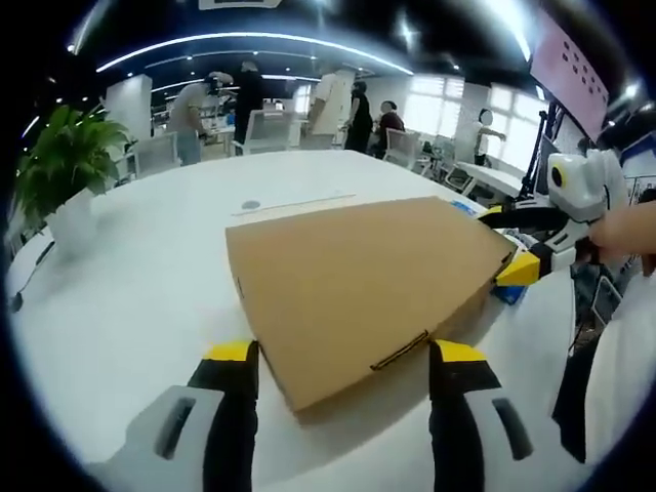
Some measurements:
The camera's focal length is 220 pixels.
Q: Can you measure pixel (174,216) to the flat brown cardboard shoe box at (359,287), in mm? Digits only.
A: 434
Q: What distance separates the flat brown cardboard shoe box at (359,287) from the camera, in mm? Digits only.
A: 130
Q: Could you estimate how far pixel (304,421) is from the camera, in mm? Digits only.
A: 127
Q: Estimate the camera's range to pixel (161,192). (in mm) Digits only.
A: 460
Q: Pixel (507,140) from pixel (419,81), distance, in mm? Digits only.
A: 2646
